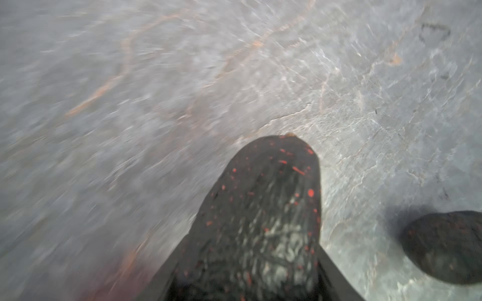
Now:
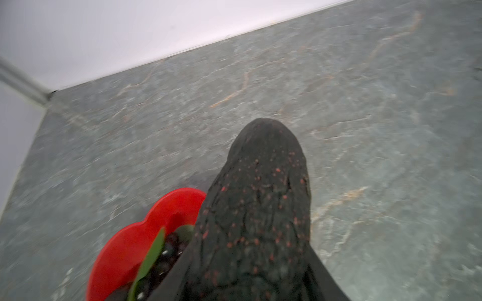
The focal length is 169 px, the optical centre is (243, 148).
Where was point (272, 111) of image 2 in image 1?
[176, 112]
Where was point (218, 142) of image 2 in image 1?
[92, 181]
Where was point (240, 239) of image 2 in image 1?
moved
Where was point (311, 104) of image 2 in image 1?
[234, 94]
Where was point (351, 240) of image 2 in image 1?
hidden
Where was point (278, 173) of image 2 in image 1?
moved
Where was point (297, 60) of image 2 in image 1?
[209, 13]
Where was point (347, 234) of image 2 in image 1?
hidden
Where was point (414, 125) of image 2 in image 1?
[358, 113]
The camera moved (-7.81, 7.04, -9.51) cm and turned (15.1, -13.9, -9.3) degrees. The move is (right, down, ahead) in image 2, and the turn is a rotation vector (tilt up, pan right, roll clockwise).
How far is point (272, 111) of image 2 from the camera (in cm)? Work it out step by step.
Same point in image 1: (176, 112)
Lens distortion: small
With the camera's turn undone = (176, 112) rotated by (-15.1, 13.9, 9.3) degrees = (224, 152)
Disparity in x = 224 - 272 = -48 px
Pixels from centre = 224 - 243 = -19 px
Depth = (focal length · move right - pixels from centre · move ahead) / disparity = (169 · (-7.81) - (-19) · (-9.51)) / (-48) = (-1319.89 - 180.69) / (-48) = -1500.58 / (-48) = 31.3 cm
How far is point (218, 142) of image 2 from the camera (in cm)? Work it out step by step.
Same point in image 1: (92, 181)
Lens distortion: small
With the camera's turn undone = (92, 181) rotated by (-15.1, 13.9, 9.3) degrees = (141, 201)
Disparity in x = 141 - 218 = -77 px
Pixels from centre = 141 - 243 = -102 px
Depth = (focal length · move right - pixels from centre · move ahead) / disparity = (169 · (-7.81) - (-102) · (-9.51)) / (-77) = (-1319.89 - 970.02) / (-77) = -2289.91 / (-77) = 29.7 cm
